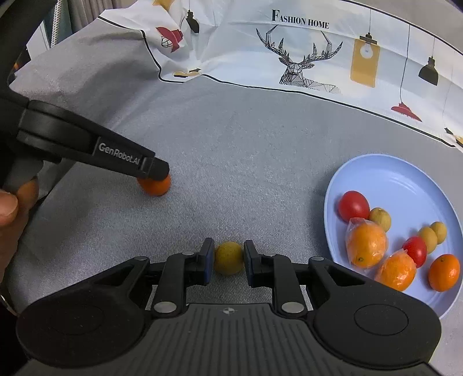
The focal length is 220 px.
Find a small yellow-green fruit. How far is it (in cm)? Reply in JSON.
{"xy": [228, 258], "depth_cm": 13.5}
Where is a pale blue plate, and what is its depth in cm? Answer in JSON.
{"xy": [405, 185], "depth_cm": 20.6}
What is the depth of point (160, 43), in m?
0.335
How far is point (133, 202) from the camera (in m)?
0.226
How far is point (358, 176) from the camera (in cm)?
21.5
